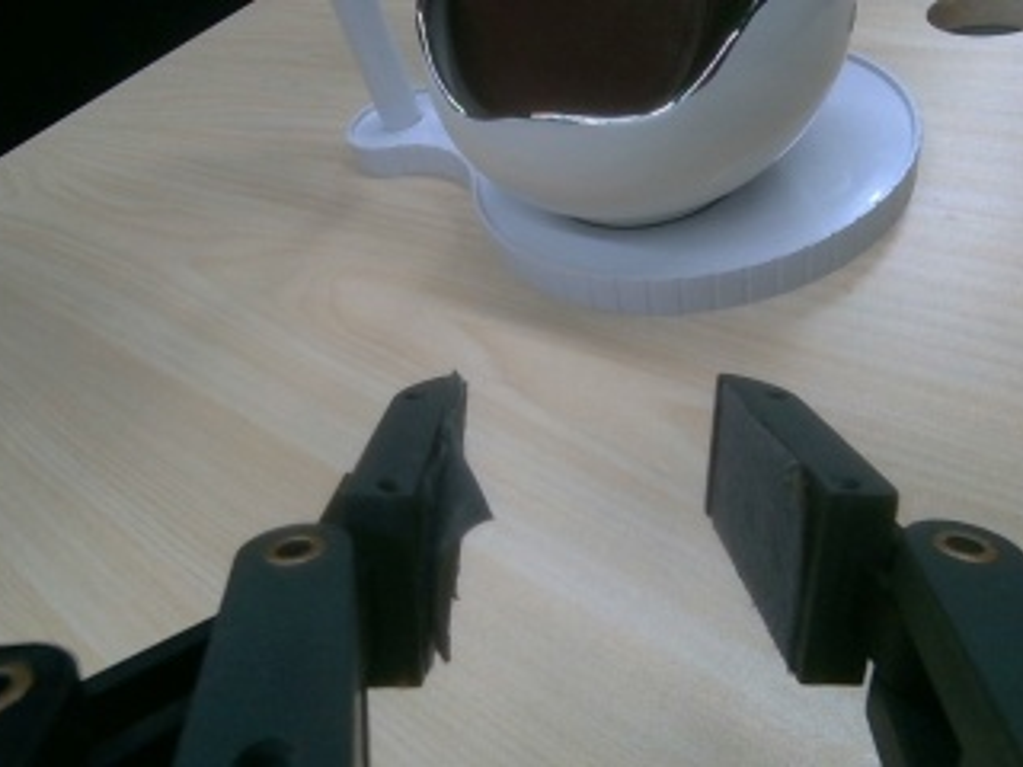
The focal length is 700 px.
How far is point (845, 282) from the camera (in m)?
0.22
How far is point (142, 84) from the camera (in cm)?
51.6
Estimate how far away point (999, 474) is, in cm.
16.8
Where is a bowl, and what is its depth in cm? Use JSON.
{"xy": [618, 103], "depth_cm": 18.7}
